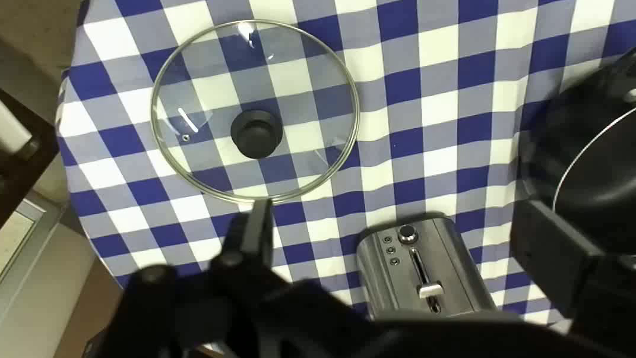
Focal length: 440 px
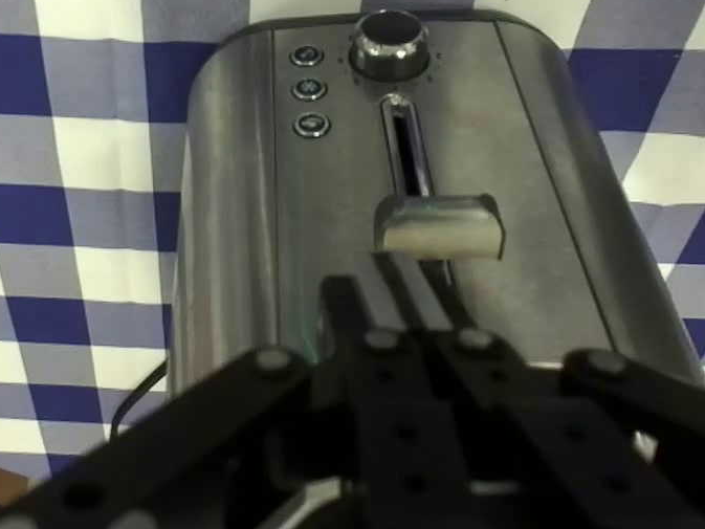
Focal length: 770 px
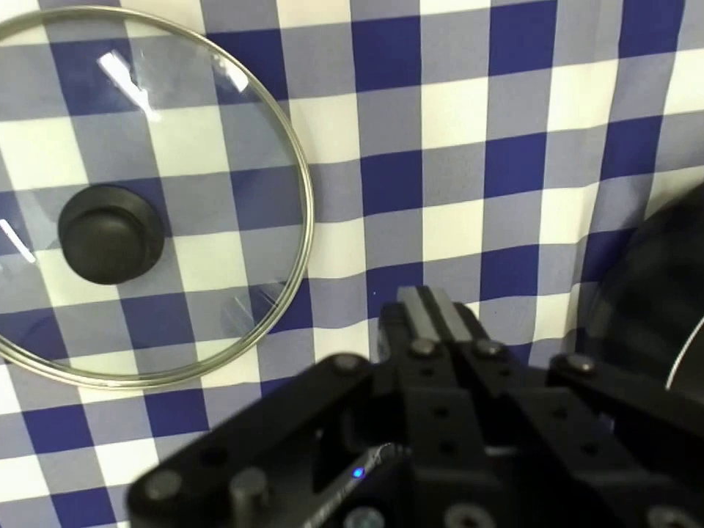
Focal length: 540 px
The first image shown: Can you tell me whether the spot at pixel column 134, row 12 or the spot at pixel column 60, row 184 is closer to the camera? the spot at pixel column 134, row 12
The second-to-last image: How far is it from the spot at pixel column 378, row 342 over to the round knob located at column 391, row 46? 15.4cm
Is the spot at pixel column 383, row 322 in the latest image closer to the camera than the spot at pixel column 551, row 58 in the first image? yes
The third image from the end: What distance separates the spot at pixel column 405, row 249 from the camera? 59.8cm
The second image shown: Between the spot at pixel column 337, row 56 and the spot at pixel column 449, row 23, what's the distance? 4.4cm
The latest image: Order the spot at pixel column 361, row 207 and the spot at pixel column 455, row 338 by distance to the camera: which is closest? the spot at pixel column 455, row 338
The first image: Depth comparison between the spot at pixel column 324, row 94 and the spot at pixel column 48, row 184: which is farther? the spot at pixel column 48, row 184
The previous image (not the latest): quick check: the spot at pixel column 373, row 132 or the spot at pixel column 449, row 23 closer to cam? the spot at pixel column 373, row 132
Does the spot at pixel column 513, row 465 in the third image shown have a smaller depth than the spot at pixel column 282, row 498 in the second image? yes
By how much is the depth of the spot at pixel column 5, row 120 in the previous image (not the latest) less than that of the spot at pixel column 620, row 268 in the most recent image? 6.3cm
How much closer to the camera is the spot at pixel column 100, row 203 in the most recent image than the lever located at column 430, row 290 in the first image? 22.8cm
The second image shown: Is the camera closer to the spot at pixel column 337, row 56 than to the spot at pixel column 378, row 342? no
